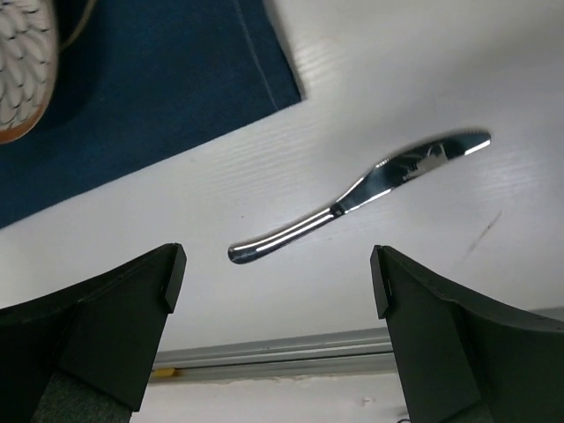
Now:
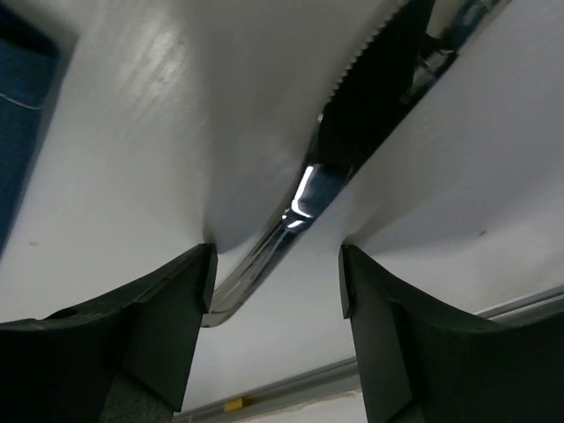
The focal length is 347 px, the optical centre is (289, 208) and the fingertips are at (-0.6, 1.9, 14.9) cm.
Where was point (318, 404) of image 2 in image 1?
[243, 382]
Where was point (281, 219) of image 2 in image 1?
[325, 209]
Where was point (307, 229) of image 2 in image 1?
[338, 217]
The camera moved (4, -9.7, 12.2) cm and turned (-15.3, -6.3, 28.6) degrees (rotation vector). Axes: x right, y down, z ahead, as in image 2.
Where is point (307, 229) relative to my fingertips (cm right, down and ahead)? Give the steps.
Same point in image 1: (338, 217)
Lens distortion: small
Corrected for the turn = (338, 217) rotated by (15.3, 6.3, -28.6) degrees = (354, 89)
Shift in y = 89 - 229 = -140 px
Pixels from centre = 89 - 208 = -119 px
Depth = (focal length · move down - pixels from centre · move ahead) / shift = (347 · (-9.7) - (-119) · 12.2) / (-140) = (-3365.9 - (-1451.8)) / (-140) = -1914.1 / (-140) = 13.7 cm
Right of the camera = (x - centre x) · depth / focal length = (307 - 289) · 13.7 / 347 = 0.7 cm
Down from the camera = (y - centre y) · depth / focal length = (229 - 208) · 13.7 / 347 = 0.8 cm
Offset = (right, down, depth) - fingertips = (0.7, 0.8, 13.7) - (-0.6, 1.9, 14.9) = (1.3, -1.1, -1.2) cm
Would the fingertips close on that exact spot? maybe
